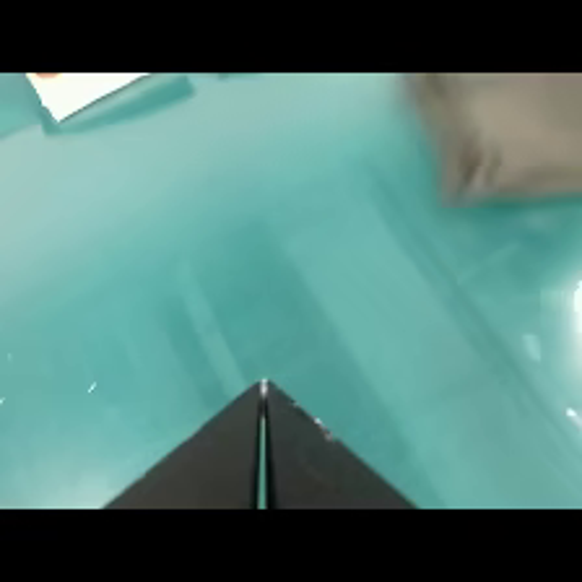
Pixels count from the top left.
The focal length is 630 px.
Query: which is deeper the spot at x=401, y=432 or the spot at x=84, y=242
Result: The spot at x=84, y=242.
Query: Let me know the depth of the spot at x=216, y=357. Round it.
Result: Roughly 55 centimetres.
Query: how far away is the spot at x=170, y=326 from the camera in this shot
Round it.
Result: Roughly 56 centimetres.
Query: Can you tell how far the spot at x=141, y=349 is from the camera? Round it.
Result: Roughly 55 centimetres.
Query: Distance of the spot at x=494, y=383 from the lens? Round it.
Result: Roughly 52 centimetres.
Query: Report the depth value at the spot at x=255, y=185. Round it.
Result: Roughly 62 centimetres.
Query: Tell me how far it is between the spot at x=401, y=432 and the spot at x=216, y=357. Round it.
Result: Roughly 17 centimetres.
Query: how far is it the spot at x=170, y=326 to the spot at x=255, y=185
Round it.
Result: Roughly 17 centimetres.
